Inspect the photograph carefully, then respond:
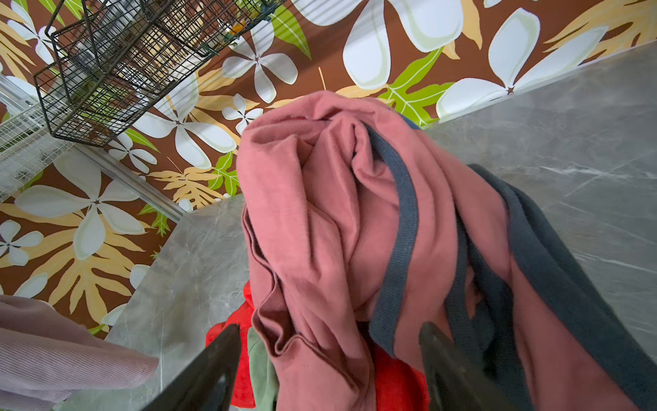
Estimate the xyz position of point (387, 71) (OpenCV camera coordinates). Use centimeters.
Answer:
(10.6, -22.2, 41.0)

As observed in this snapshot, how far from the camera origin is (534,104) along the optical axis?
346 mm

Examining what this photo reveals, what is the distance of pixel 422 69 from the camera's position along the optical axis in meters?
0.399

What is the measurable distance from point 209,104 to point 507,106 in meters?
0.573

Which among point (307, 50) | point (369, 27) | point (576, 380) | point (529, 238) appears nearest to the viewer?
point (576, 380)

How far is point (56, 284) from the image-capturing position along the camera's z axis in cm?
55.7

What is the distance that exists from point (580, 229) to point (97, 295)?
0.978m

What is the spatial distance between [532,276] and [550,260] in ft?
0.039

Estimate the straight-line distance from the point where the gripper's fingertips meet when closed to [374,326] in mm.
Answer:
51

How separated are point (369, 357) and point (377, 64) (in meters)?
0.414

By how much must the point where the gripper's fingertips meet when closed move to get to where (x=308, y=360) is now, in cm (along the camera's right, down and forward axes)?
(-1.2, 4.9, 6.2)

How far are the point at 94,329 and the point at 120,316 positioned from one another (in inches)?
3.35

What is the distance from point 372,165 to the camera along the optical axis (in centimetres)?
16.1

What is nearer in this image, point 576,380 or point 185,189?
point 576,380

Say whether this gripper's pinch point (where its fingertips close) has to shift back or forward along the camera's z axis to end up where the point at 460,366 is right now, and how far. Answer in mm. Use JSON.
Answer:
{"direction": "back", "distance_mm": 25}

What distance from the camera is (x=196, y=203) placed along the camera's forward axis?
0.792 metres

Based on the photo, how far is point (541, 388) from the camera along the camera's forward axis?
0.112m

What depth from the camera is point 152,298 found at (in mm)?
561

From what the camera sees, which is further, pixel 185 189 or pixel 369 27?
pixel 185 189

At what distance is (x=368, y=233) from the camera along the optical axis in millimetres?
158

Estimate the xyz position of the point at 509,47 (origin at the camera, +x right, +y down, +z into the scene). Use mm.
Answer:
(285, -231, 360)

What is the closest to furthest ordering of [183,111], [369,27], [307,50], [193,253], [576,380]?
[576,380] → [369,27] → [307,50] → [183,111] → [193,253]

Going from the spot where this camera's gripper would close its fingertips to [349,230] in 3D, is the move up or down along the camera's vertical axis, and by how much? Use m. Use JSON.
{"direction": "up", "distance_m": 0.034}

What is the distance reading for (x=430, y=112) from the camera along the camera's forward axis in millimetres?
449

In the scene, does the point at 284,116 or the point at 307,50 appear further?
the point at 307,50

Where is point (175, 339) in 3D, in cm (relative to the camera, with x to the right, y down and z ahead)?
(-28.7, 23.8, 43.2)

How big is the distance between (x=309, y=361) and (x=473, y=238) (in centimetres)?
13.5
